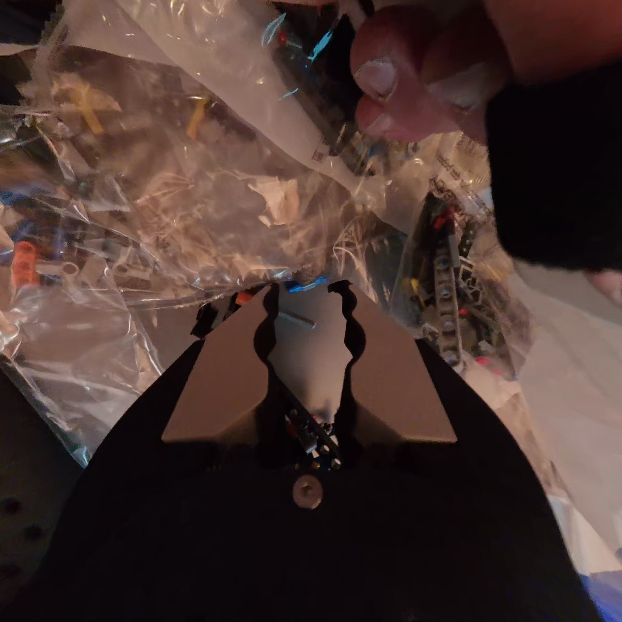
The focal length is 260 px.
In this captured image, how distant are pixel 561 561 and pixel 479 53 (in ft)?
0.286

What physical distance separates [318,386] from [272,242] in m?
0.101

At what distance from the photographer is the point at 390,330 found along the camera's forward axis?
3.87 inches

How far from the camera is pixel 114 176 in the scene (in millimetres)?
121

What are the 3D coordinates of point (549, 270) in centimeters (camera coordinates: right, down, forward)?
(5.3, -0.9, 5.7)

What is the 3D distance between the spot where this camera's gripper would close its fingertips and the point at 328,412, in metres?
0.096

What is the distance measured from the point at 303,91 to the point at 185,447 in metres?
0.157

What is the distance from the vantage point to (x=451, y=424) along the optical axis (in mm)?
66

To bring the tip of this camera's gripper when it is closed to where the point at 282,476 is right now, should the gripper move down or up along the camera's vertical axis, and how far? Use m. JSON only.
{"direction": "down", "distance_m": 0.047}

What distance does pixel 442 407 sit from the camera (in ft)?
0.230

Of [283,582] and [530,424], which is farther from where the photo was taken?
[530,424]

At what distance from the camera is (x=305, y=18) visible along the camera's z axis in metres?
0.115

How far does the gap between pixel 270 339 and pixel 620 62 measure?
10.0 centimetres

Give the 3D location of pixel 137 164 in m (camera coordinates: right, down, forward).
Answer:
(-0.082, -0.069, 0.123)

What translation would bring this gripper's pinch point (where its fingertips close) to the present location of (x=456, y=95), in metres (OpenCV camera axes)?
(0.028, -0.028, -0.101)

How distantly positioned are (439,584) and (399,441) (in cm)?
2.5

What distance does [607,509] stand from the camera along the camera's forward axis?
3.12 inches

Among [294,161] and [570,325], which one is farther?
[294,161]

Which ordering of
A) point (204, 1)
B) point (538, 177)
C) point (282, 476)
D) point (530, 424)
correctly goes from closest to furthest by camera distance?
1. point (538, 177)
2. point (282, 476)
3. point (204, 1)
4. point (530, 424)

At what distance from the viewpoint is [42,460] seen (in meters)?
0.146

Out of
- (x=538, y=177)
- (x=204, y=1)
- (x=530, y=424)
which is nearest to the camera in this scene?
(x=538, y=177)

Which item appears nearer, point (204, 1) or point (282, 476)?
point (282, 476)

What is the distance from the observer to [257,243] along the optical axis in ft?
0.479

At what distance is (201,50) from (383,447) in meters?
0.163

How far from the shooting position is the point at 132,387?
0.514 ft

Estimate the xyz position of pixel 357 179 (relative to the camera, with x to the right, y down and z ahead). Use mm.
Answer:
(26, -73, 145)

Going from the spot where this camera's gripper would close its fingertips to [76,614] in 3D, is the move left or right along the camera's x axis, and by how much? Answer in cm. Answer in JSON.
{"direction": "left", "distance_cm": 3.3}
